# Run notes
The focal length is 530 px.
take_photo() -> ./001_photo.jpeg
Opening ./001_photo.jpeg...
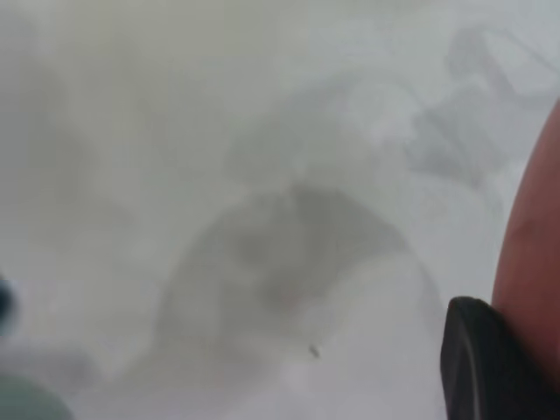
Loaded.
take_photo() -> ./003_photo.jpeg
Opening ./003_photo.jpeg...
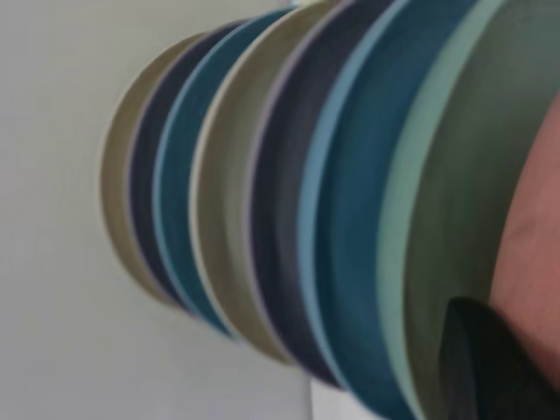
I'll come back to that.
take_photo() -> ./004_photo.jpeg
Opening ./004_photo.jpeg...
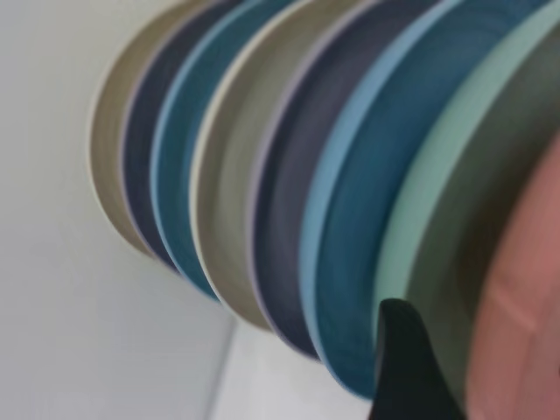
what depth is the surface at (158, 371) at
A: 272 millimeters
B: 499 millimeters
B

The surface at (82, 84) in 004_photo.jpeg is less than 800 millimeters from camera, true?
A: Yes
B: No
A

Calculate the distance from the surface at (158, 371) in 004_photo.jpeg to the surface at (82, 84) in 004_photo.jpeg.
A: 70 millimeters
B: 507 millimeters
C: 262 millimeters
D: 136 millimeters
C

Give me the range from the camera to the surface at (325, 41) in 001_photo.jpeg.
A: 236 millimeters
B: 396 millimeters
B

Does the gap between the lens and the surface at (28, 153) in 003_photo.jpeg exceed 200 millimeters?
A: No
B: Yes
B

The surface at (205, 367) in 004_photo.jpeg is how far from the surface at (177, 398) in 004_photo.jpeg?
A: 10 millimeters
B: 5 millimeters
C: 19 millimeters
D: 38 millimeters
D

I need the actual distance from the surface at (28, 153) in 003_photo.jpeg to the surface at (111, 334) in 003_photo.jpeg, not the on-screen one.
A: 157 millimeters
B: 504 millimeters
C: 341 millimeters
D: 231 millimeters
A

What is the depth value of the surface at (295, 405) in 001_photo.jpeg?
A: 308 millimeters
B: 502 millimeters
A

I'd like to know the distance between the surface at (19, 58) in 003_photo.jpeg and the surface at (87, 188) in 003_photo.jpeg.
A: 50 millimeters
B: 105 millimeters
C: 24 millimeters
B

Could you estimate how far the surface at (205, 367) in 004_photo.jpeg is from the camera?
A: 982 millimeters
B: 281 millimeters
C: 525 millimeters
C

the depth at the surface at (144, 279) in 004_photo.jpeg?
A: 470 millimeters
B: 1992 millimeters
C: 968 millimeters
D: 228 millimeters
A

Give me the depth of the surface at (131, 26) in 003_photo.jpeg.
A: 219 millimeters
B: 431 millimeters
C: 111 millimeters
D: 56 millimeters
B

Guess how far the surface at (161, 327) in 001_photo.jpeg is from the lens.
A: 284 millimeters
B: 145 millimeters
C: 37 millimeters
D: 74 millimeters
A

